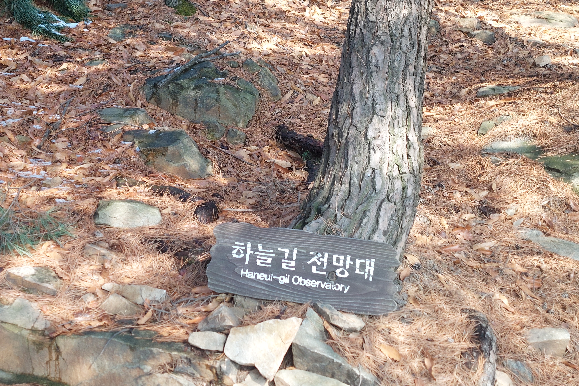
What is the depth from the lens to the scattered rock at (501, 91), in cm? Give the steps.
Opposite edges: (476, 92), (520, 87)
True size parallel to the image plane ≈ 36.3 cm
Size in the image = √((520 − 476)² + (92 − 87)²) = 44 px
Focal length ≈ 470 px
Distance from the camera = focal length × true size ÷ size in the image = 470 × 36.3 ÷ 44 = 387.8 cm
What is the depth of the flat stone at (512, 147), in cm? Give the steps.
Opposite edges: (489, 144), (542, 152)
True size parallel to the image plane ≈ 35.0 cm
Size in the image = √((542 − 489)² + (152 − 144)²) = 54 px
Distance from the camera = focal length × true size ÷ size in the image = 470 × 35.0 ÷ 54 = 304.6 cm
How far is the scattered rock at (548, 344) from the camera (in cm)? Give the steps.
Opposite edges: (526, 339), (569, 339)
True size parallel to the image plane ≈ 16.1 cm
Size in the image = 569 − 526 = 43 px
Distance from the camera = focal length × true size ÷ size in the image = 470 × 16.1 ÷ 43 = 176.0 cm
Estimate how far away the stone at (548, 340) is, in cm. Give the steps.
Opposite edges: (526, 339), (569, 339)
True size parallel to the image plane ≈ 16.1 cm
Size in the image = 569 − 526 = 43 px
Distance from the camera = focal length × true size ÷ size in the image = 470 × 16.1 ÷ 43 = 176.0 cm
